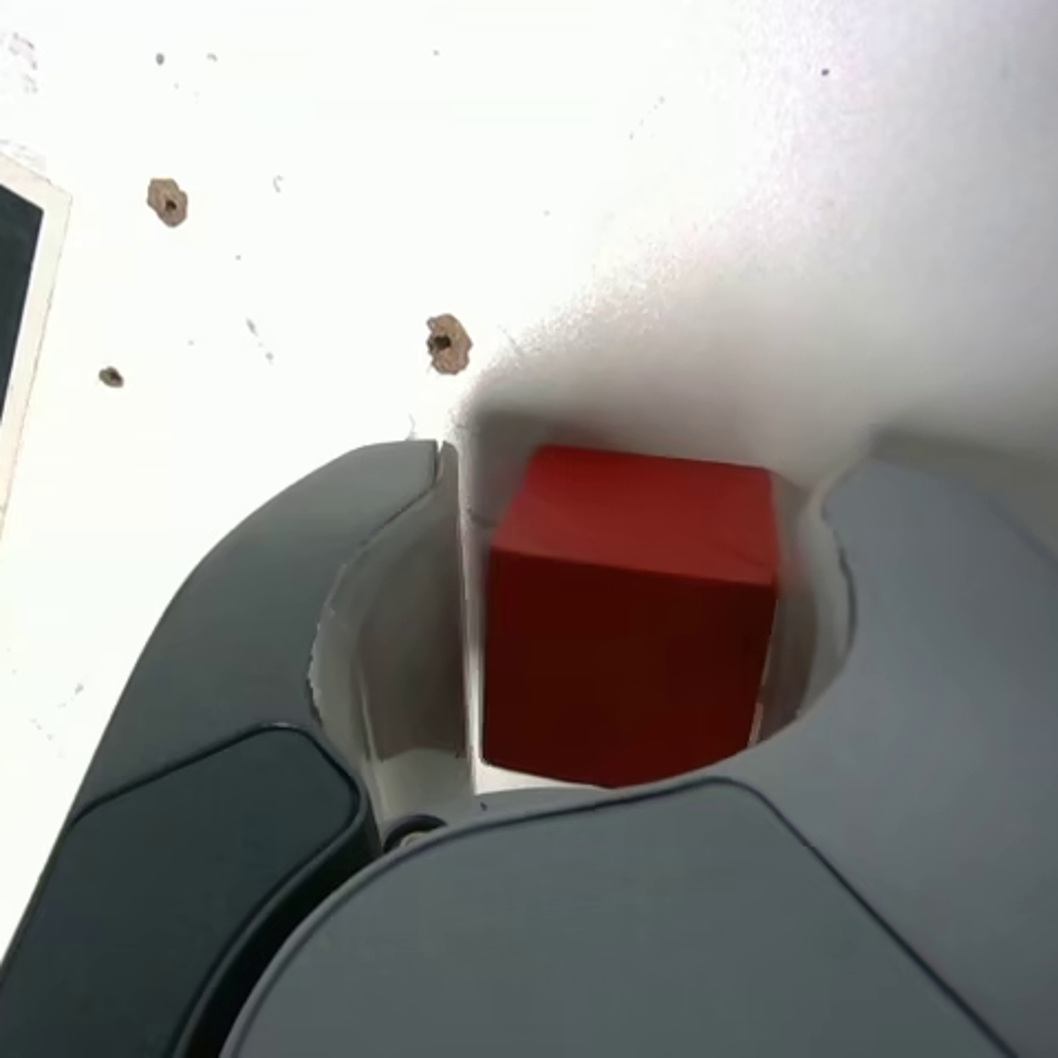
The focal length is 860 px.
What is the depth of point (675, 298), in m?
0.135
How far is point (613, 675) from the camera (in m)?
0.118
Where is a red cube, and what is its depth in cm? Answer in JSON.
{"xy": [633, 563], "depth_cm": 11.4}
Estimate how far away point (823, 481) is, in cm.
14.2
